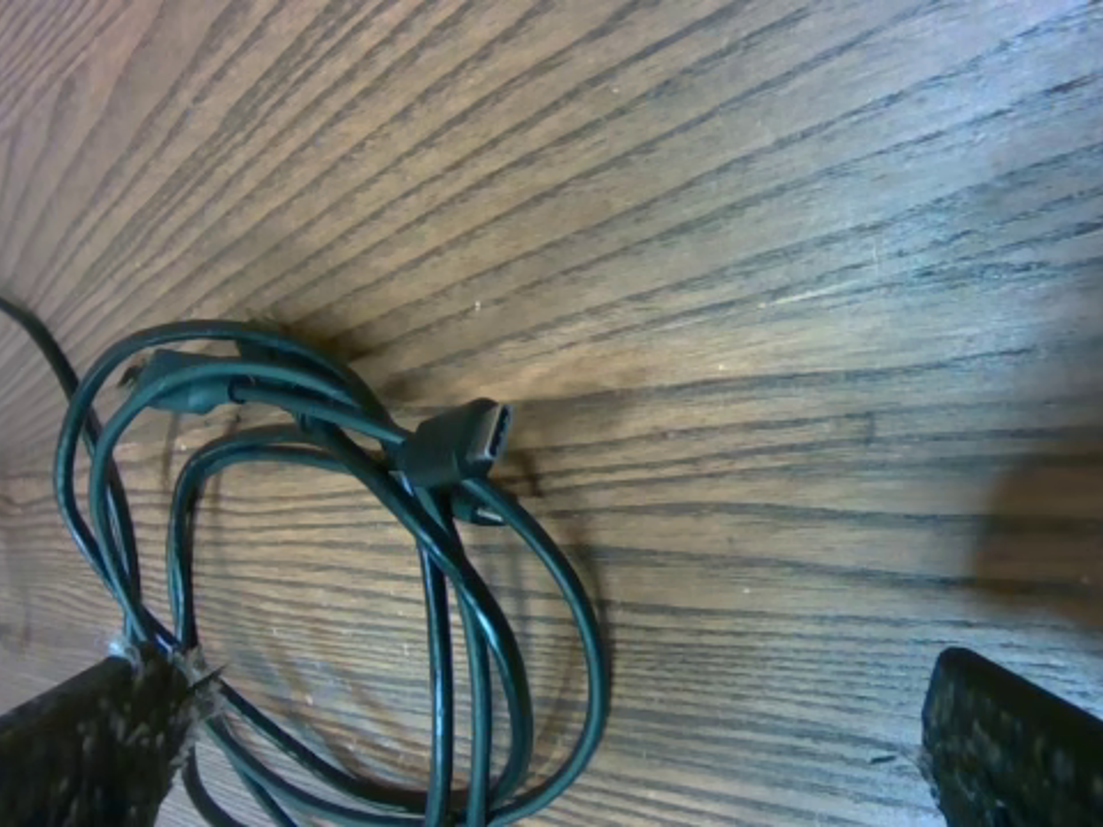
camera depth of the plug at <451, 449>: 0.13 m
